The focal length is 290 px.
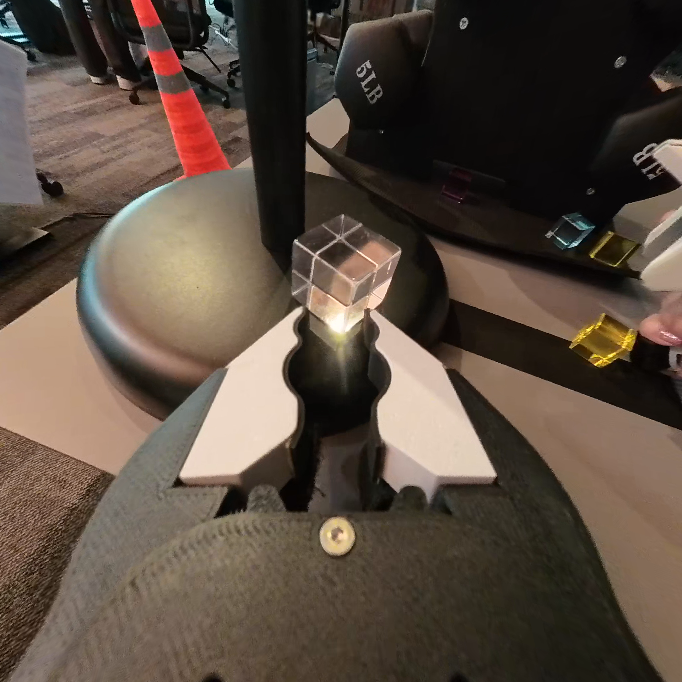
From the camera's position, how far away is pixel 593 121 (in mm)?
263

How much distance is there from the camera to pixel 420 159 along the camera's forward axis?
331 millimetres

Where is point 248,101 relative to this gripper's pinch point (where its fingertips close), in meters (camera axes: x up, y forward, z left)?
(0.091, -0.025, 0.041)

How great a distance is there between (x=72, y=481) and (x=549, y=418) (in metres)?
0.980

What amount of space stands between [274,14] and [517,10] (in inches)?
10.04

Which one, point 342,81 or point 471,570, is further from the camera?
point 342,81

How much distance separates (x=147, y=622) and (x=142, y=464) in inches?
1.29

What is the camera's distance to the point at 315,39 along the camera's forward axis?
3.684 meters

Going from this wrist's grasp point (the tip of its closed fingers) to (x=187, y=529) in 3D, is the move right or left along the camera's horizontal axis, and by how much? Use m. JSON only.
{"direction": "left", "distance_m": 0.029}

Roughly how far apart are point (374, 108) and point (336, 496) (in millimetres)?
326

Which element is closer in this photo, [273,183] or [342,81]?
[273,183]

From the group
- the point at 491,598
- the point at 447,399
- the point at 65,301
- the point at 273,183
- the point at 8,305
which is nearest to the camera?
the point at 491,598

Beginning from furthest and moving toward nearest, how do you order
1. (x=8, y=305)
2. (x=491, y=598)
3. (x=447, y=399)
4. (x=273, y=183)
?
1. (x=8, y=305)
2. (x=273, y=183)
3. (x=447, y=399)
4. (x=491, y=598)

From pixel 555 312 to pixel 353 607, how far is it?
0.277m

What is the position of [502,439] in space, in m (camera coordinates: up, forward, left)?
(-0.025, 0.072, -0.040)

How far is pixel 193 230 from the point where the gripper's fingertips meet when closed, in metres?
0.118

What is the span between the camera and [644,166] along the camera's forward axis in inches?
9.30

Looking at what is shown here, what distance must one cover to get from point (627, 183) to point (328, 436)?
1.090ft

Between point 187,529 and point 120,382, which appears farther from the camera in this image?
point 120,382

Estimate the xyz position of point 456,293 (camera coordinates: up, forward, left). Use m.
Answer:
(0.040, 0.239, -0.096)

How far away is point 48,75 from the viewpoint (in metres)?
2.174

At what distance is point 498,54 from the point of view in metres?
0.251

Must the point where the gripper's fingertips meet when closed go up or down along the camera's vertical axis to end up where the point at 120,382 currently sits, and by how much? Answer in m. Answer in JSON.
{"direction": "down", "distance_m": 0.036}

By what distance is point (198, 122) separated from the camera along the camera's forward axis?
1220mm

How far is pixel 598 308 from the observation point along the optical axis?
0.834 feet

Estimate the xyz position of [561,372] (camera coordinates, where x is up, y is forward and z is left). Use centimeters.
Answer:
(-2.3, 20.4, -15.7)

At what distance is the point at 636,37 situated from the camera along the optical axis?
0.728 ft
